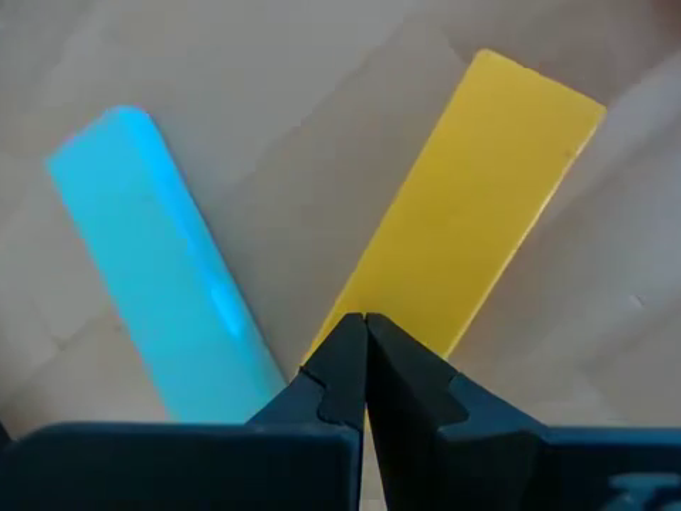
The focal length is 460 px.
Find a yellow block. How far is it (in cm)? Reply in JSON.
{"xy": [515, 127], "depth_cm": 10.2}
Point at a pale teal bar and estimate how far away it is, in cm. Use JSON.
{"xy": [134, 212], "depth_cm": 13.4}
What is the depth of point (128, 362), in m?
0.145
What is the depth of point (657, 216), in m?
0.110
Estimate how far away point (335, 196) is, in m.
0.126
